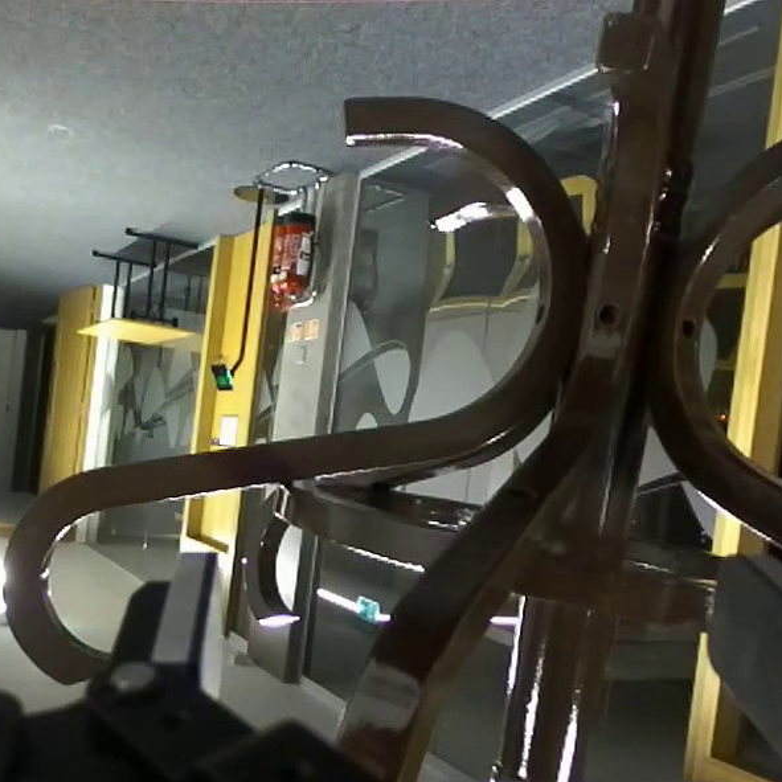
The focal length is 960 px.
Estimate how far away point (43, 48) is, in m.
3.942
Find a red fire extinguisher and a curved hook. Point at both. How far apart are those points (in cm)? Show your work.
Red fire extinguisher: pixel (293, 229), depth ≈ 584.4 cm
Curved hook: pixel (404, 451), depth ≈ 43.0 cm
Gap across the image ≈ 152.3 cm
Depth gap = 584.4 − 43.0 = 541.4 cm
Total distance = √(gap across the image² + depth gap²) = √(152.3² + 541.4²) = 562.4 cm
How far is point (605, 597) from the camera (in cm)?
32.1
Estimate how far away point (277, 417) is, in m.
6.203
